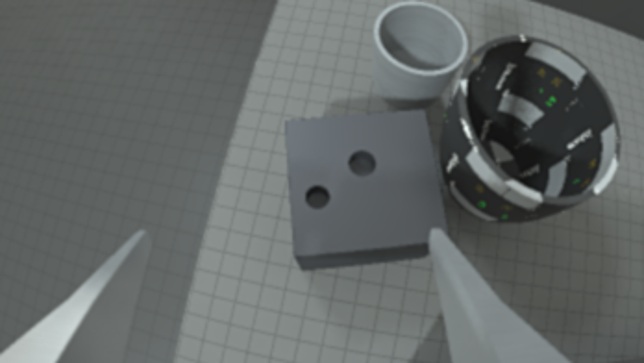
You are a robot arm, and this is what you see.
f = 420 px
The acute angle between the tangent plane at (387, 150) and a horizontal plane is 0°.
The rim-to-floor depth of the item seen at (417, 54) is 5 cm.
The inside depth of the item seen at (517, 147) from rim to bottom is 9 cm.
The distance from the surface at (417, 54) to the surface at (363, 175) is 13 cm.
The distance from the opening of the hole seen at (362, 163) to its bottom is 1 cm.
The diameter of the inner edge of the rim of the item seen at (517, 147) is 9 cm.
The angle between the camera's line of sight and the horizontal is 71°.
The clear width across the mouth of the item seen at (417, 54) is 5 cm.
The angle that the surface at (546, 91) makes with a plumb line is 5°.
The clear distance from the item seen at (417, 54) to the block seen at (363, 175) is 3 cm.
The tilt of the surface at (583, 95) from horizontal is 89°.
